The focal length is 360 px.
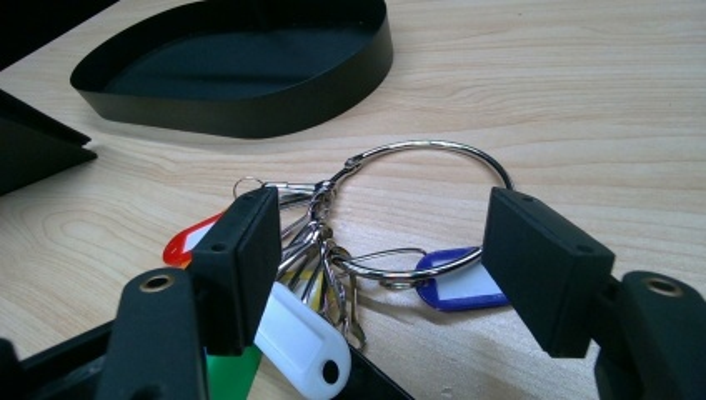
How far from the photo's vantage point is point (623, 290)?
63mm

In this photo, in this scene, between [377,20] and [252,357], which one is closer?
[252,357]

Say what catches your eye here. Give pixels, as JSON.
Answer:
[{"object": "key ring", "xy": [417, 170]}]

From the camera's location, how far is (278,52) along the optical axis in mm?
307

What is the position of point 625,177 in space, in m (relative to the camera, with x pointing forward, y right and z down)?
(0.147, 0.112, -0.009)

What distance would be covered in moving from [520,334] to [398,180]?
0.086 m

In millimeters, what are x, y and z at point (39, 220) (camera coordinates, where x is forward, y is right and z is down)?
(230, -201, 13)

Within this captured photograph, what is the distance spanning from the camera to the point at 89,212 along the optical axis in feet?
0.729

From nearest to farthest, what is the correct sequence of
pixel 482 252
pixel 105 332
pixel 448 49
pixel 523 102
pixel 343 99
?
pixel 105 332, pixel 482 252, pixel 523 102, pixel 343 99, pixel 448 49

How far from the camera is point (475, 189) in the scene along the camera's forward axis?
6.39 inches

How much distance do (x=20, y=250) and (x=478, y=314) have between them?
25.6cm

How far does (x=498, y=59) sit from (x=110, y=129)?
0.297 m

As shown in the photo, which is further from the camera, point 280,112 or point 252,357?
point 280,112

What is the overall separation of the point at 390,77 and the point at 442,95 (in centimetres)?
4.3

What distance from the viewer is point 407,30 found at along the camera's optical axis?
280 millimetres

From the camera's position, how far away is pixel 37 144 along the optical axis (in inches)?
9.30

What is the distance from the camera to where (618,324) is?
0.063 metres

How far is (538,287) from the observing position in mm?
77
